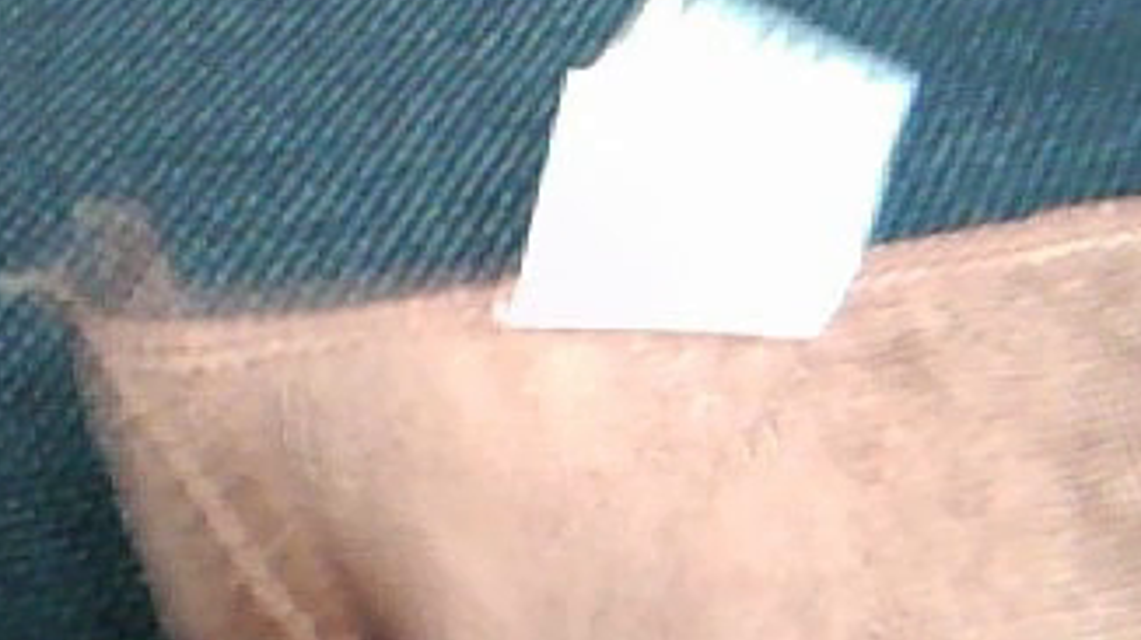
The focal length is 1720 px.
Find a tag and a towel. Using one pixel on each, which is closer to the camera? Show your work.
Tag: at (708, 159), depth ≈ 17.7 cm
Towel: at (992, 596), depth ≈ 15.2 cm
Compare the depths: 15.2 < 17.7
Closer to the camera: towel
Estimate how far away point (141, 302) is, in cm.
16.5
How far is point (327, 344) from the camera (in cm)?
15.4
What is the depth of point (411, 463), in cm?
14.7
